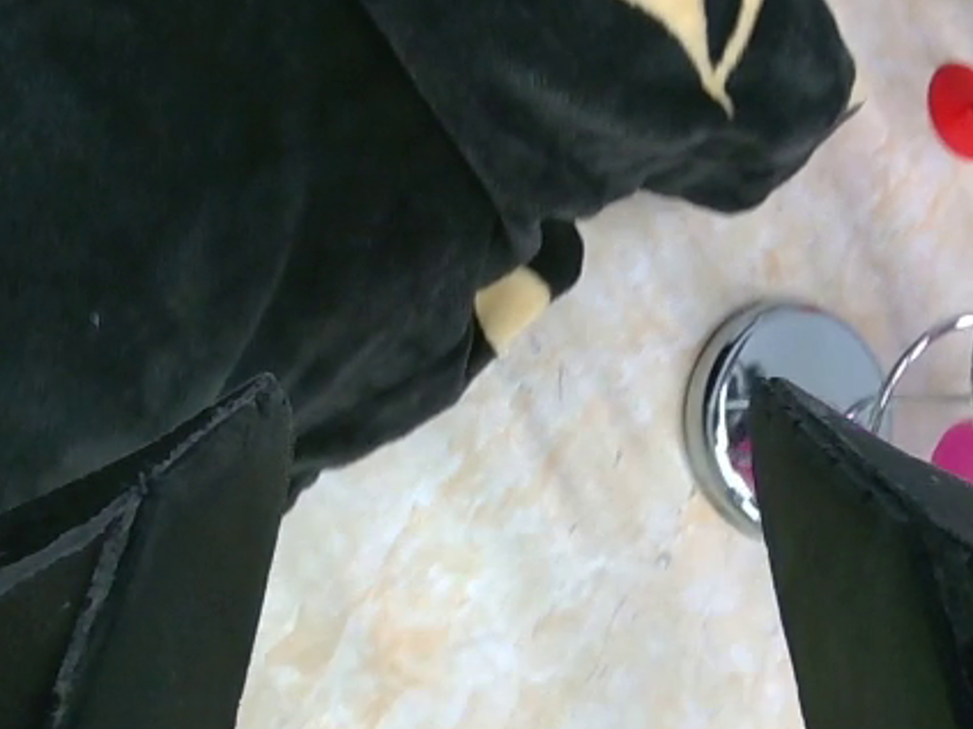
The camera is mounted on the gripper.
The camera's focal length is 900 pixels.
Measured sideways from the fingers, the position of the black blanket near column 205, row 60 is 8.5 cm to the left.
The forward offset of the black blanket near column 205, row 60 from the gripper's fingertips along the approach axis is 11.9 cm.
